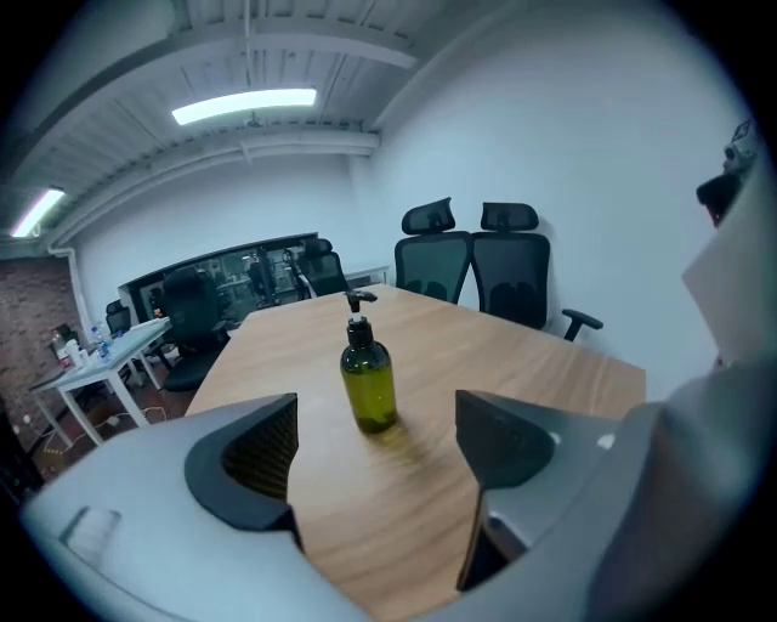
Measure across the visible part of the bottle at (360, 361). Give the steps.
Actual size ≈ 4.8 cm
Edges: (339, 367), (389, 355)
Size in pixels = √((389 − 339)² + (367 − 355)²) = 51 px
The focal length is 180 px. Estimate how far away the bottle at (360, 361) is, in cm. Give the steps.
Depth = focal length × actual size / size in pixels = 180 × 4.8 / 51 = 16.9 cm
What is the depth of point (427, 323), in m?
0.477
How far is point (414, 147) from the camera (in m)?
1.374
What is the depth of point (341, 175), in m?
2.243
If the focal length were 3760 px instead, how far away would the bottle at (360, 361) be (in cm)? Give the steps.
Depth = focal length × actual size / size in pixels = 3760 × 4.8 / 51 = 353.9 cm
